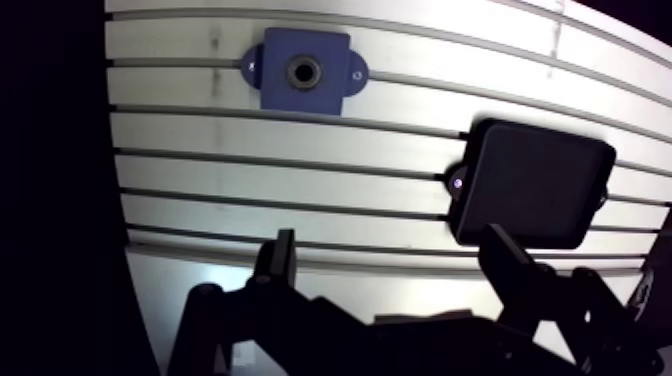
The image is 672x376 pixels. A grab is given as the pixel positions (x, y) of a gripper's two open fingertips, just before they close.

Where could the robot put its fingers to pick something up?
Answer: [[549, 147], [556, 122]]

